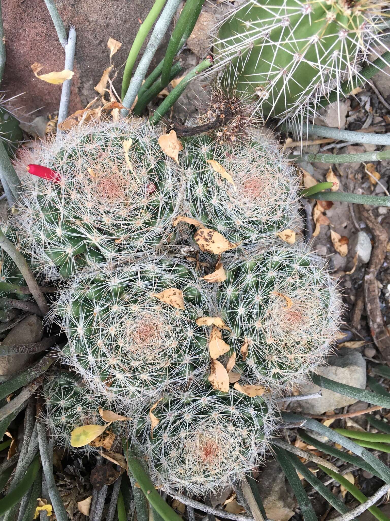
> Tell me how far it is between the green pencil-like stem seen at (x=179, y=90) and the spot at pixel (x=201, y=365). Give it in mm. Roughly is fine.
140 millimeters
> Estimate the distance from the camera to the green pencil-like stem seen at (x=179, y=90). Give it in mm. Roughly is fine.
268 millimeters
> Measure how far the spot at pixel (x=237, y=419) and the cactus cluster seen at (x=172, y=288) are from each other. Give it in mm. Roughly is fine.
74 millimeters
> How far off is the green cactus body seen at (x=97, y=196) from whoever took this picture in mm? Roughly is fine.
236 millimeters
